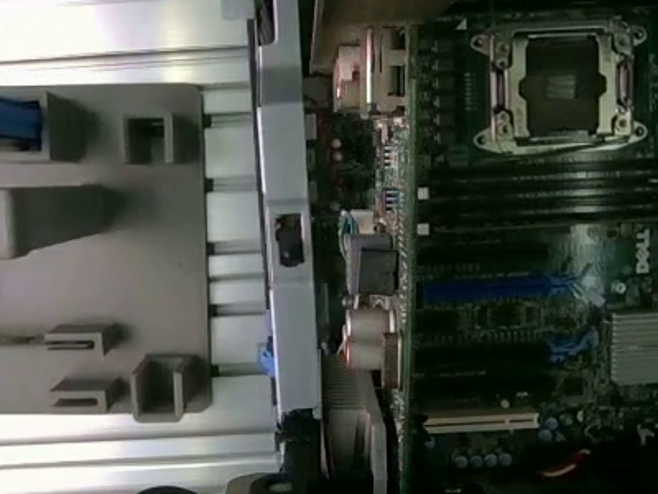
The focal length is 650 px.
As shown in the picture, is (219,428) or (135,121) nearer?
(135,121)

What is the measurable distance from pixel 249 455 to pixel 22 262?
0.192 meters

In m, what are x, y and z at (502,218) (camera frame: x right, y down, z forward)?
(0.104, -0.017, 0.390)

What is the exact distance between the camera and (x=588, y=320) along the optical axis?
0.401 m

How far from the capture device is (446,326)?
40.0 cm

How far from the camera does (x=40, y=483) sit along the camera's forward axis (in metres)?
0.427

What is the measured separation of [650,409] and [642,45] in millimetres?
223

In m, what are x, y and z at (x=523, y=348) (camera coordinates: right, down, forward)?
(0.120, 0.063, 0.401)

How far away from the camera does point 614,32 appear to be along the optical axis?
0.378m

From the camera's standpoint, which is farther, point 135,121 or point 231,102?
point 231,102

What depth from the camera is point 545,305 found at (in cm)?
39.9

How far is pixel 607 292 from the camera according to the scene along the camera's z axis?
0.399 m

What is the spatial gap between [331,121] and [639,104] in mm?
183

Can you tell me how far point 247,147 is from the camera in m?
0.405

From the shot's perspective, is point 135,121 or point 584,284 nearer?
point 135,121

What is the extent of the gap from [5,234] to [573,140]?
0.308 m

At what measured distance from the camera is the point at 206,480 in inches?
16.89

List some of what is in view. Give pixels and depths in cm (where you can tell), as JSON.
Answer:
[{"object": "case wall", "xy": [287, 178], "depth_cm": 23.9}, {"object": "motherboard", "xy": [568, 229], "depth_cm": 39.3}, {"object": "fixture", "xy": [41, 260]}]
